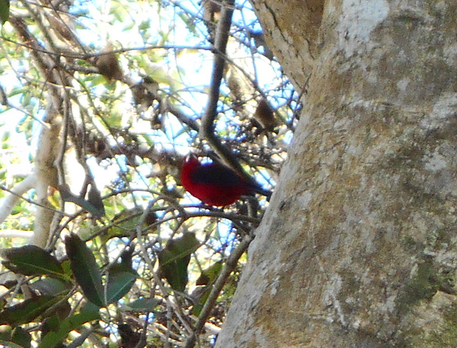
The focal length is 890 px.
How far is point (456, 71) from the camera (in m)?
1.216
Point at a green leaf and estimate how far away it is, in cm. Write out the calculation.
Position in the image: (85, 269)
Edges: (70, 234), (101, 306)
Span in the image = √((101 - 70)² + (306 - 234)²) = 78 px
Physical span ≈ 12.0 cm
Depth = focal length × physical span / span in the image = 890 × 12.0 / 78 = 136.9 cm
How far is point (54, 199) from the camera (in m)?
2.042
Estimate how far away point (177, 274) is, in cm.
151.3
